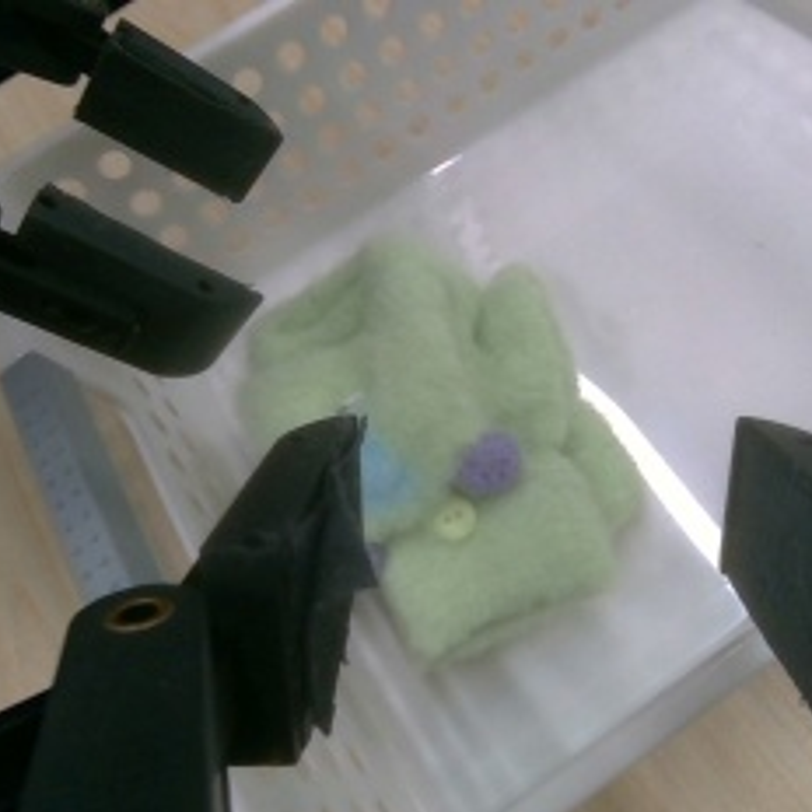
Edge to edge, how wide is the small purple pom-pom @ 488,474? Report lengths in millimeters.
about 14 millimetres
